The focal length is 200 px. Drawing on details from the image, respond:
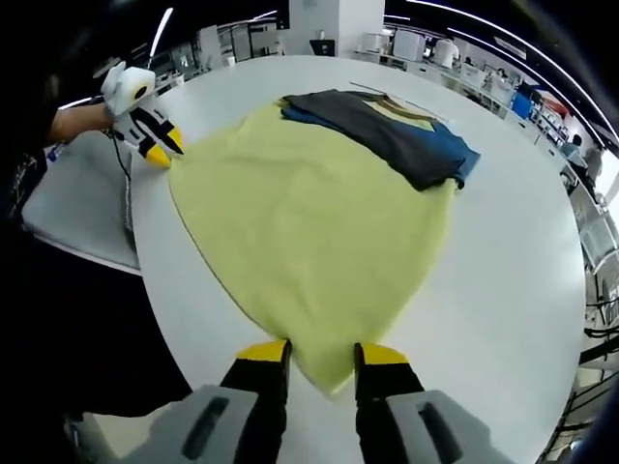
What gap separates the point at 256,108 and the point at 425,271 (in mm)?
388

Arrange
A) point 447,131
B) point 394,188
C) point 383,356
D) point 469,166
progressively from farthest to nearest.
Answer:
point 447,131 > point 469,166 > point 394,188 > point 383,356

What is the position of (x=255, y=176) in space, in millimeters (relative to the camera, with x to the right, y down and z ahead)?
(-67, -75, 197)

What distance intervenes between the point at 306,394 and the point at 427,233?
0.15m

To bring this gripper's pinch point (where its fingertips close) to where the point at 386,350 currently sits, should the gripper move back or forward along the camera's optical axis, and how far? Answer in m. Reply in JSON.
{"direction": "back", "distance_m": 0.034}

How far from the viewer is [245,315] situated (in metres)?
0.13

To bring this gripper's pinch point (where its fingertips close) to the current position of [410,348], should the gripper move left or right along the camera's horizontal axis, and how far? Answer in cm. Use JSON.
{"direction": "right", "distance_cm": 4.8}

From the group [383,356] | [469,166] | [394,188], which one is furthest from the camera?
[469,166]

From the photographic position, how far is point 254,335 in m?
0.12

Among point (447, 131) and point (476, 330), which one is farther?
point (447, 131)

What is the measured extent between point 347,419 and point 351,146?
0.27 metres

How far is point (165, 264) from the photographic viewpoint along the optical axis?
0.479 ft

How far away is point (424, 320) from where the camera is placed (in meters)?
0.12

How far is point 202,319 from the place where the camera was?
0.406 feet

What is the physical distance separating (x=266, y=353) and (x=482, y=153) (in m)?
0.43

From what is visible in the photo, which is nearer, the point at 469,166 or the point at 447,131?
the point at 469,166

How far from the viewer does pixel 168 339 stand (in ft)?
0.37

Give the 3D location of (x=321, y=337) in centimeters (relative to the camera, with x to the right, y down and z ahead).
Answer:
(0.1, 5.6, 11.9)

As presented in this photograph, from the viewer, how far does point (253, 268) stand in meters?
0.14

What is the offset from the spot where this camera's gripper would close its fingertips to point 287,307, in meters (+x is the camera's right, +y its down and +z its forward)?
(-0.032, -0.016, 0.001)

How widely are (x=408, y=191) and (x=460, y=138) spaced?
23.2 cm

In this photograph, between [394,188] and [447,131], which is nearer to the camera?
[394,188]

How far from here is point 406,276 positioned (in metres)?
0.14

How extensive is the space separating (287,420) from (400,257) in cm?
14.0

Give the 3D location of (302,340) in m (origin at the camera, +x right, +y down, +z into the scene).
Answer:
(-0.011, 0.058, 0.118)

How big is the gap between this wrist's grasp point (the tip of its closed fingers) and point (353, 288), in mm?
31

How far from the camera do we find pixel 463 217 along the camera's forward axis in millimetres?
170
